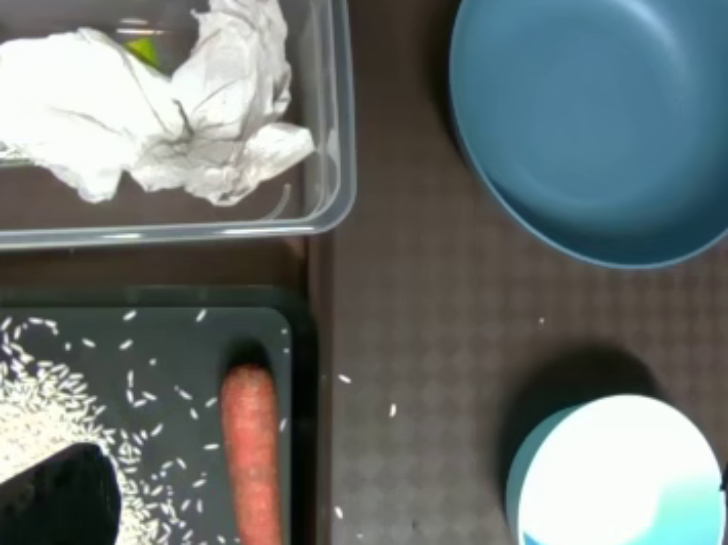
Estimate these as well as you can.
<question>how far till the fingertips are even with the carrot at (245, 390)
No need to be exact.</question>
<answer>19 cm.</answer>
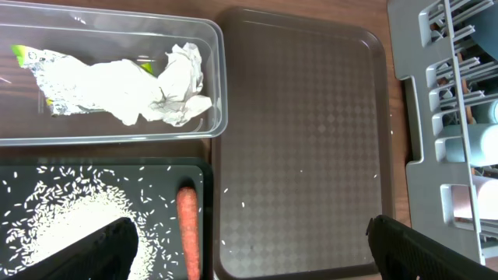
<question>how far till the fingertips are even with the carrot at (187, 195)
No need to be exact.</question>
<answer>19 cm.</answer>
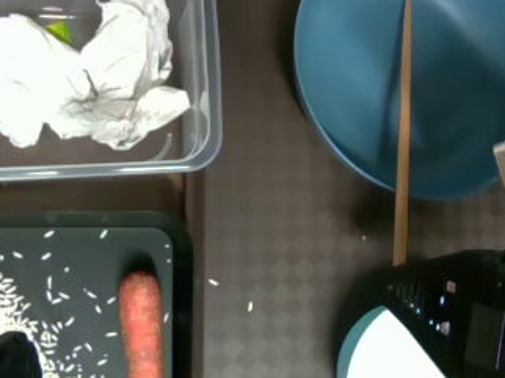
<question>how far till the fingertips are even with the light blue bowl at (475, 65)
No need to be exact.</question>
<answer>35 cm.</answer>
